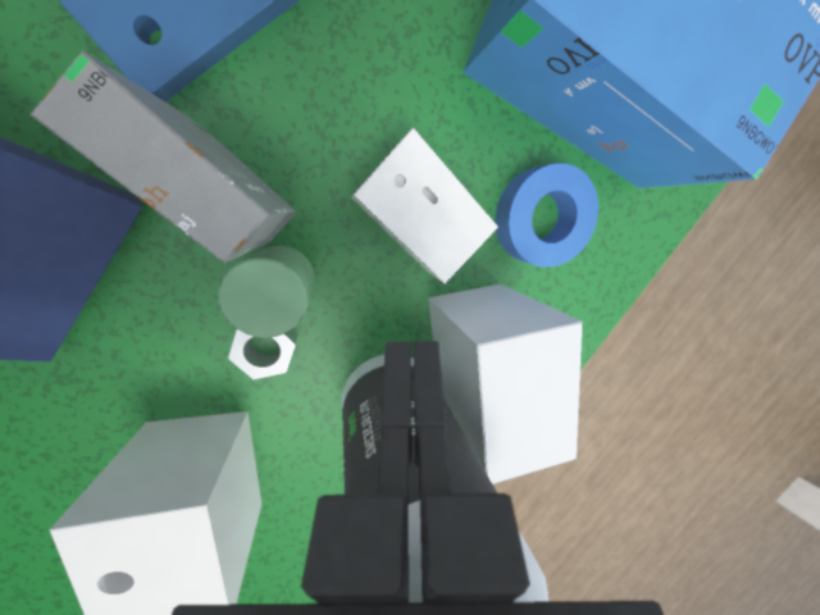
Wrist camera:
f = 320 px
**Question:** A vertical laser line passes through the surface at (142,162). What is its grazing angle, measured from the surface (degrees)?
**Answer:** around 90 degrees

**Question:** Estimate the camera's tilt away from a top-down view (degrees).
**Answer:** around 21 degrees

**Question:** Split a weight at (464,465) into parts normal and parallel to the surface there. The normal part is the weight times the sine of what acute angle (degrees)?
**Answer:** around 1 degree

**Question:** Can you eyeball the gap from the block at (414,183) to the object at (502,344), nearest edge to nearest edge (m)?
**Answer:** around 0.017 m

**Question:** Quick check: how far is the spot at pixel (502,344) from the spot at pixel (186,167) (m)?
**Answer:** around 0.133 m

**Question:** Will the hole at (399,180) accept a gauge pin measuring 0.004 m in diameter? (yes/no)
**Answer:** yes

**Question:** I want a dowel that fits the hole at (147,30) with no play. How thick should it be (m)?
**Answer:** around 0.011 m

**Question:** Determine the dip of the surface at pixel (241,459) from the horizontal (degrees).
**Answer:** around 90 degrees

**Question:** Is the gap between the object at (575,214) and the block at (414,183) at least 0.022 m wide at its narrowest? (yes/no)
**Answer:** no

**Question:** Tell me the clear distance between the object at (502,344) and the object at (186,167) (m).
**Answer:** around 0.097 m

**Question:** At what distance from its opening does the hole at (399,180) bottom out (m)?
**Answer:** around 0.004 m

